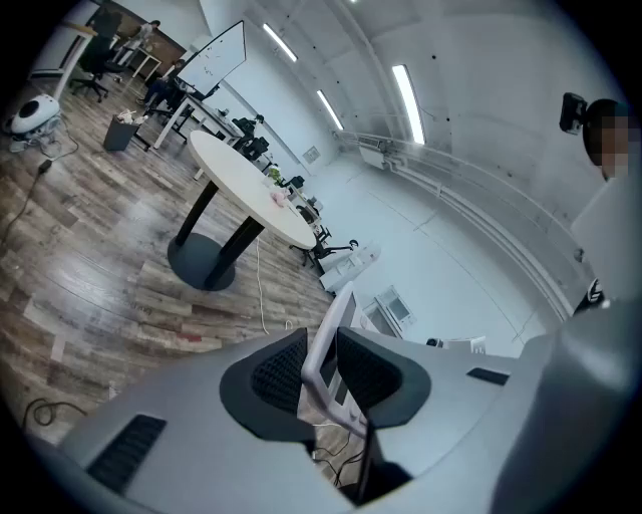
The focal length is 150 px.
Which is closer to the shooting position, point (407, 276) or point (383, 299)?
point (383, 299)

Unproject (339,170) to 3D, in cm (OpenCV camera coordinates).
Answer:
(67.3, -314.7, 506.3)

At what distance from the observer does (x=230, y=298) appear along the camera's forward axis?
1.05m

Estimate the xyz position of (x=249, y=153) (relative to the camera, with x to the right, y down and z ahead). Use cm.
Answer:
(-226.8, -327.5, 399.1)

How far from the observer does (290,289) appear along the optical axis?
6.384ft

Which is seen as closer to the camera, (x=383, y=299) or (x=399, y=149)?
(x=383, y=299)

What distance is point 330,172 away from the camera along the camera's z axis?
17.371ft

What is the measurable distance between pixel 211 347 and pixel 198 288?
0.41 meters

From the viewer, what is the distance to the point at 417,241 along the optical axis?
2676 millimetres

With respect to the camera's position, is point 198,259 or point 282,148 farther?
point 282,148

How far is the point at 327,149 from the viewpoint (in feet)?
17.25

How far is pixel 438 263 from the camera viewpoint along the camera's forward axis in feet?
7.58

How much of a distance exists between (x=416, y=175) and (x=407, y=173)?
0.36 m

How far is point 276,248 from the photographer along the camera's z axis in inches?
94.10

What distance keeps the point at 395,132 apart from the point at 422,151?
786mm

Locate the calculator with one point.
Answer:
[318,358]

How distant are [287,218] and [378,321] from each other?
2.25 metres

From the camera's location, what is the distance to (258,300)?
1317 millimetres
